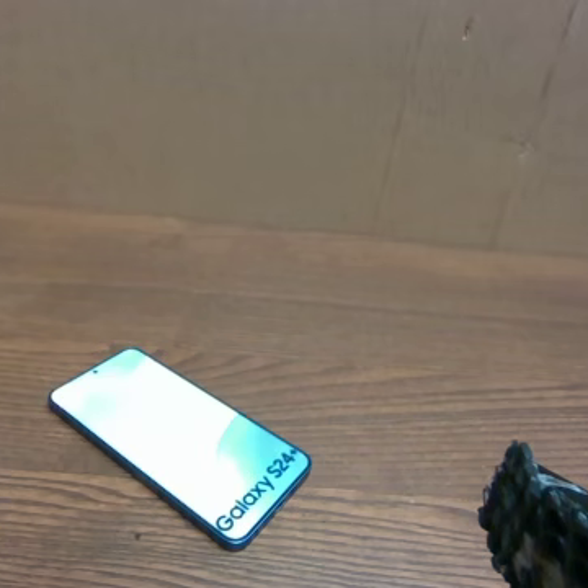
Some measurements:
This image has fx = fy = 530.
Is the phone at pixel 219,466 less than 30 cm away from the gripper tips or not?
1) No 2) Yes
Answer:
2)
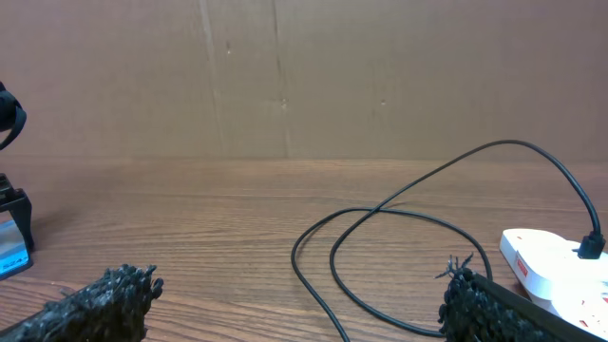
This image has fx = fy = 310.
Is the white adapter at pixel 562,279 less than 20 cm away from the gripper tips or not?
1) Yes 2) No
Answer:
2)
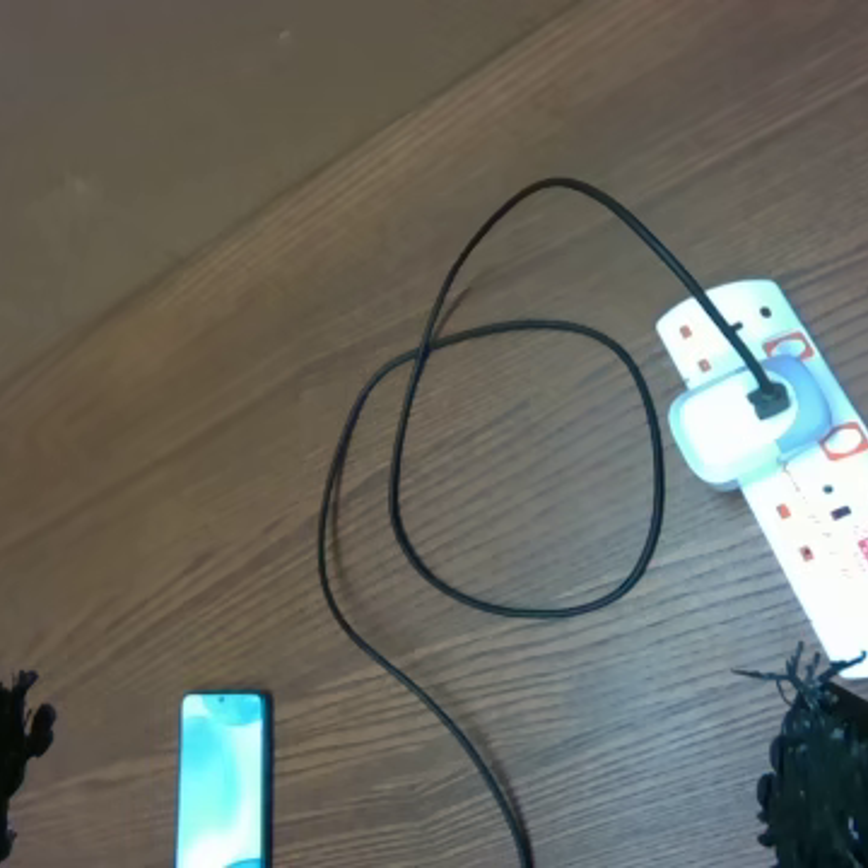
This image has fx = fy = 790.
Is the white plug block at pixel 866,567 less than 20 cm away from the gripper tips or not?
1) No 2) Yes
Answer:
1)
